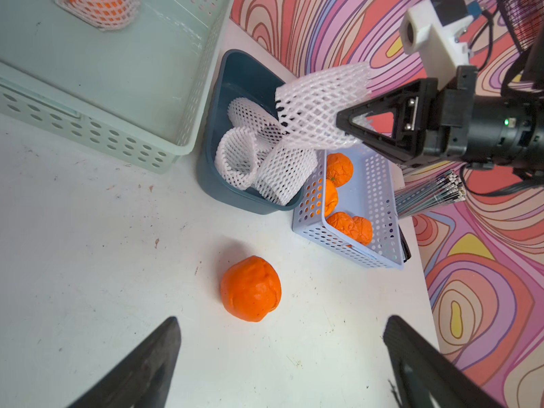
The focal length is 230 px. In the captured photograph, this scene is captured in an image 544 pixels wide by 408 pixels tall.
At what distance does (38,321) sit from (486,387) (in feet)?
2.931

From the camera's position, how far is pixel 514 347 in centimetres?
54.2

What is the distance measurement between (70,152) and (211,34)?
0.288 m

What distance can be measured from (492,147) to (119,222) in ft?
1.199

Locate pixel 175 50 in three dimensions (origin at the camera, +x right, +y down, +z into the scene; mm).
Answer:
(-152, -228, 367)

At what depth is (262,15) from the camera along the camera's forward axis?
0.510 m

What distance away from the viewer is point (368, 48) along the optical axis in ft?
1.822

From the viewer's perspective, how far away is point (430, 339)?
60.3 centimetres

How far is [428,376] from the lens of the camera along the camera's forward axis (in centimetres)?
6.7

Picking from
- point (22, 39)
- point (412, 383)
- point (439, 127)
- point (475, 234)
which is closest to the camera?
point (412, 383)

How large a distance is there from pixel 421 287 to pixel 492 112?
2.068ft

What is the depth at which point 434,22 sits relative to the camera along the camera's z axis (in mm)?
199

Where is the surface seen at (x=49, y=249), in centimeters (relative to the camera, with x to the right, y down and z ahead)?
(-20.1, 3.9, 21.7)

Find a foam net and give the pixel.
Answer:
(319,105)

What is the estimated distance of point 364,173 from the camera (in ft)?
2.113

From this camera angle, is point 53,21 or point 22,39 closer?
point 22,39

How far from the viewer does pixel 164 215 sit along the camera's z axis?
0.938 ft

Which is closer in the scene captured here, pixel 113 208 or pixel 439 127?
pixel 439 127
